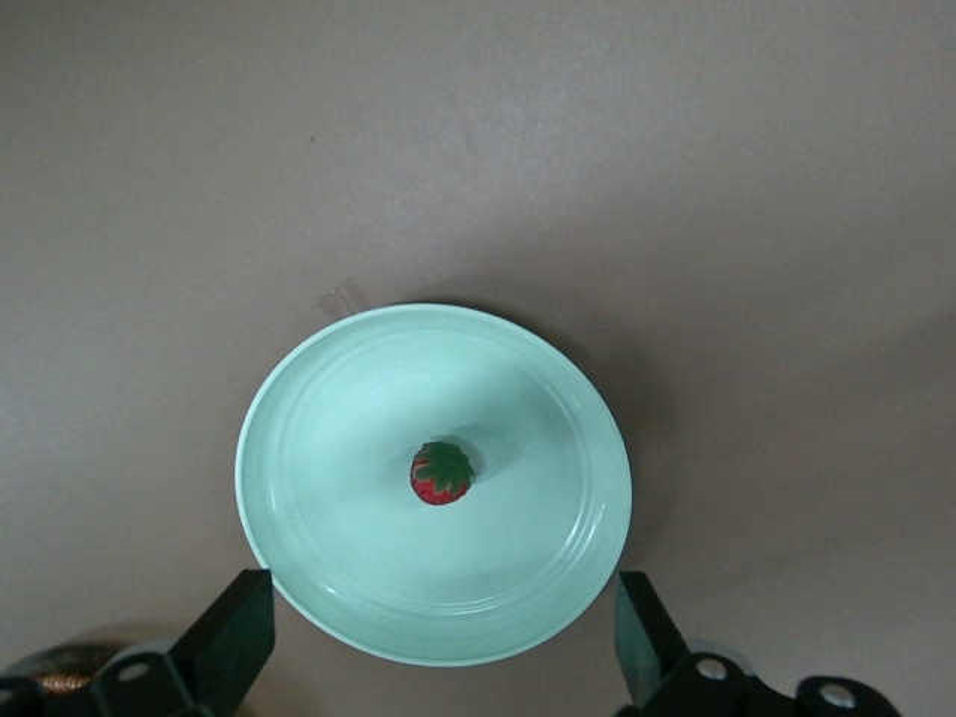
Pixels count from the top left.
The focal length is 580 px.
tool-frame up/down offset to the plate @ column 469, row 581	down 7 cm
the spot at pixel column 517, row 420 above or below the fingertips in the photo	above
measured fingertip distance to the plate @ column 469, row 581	16 cm
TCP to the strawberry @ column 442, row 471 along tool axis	12 cm
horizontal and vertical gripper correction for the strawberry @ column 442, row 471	left 1 cm and up 0 cm
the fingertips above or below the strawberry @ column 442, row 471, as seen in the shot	below
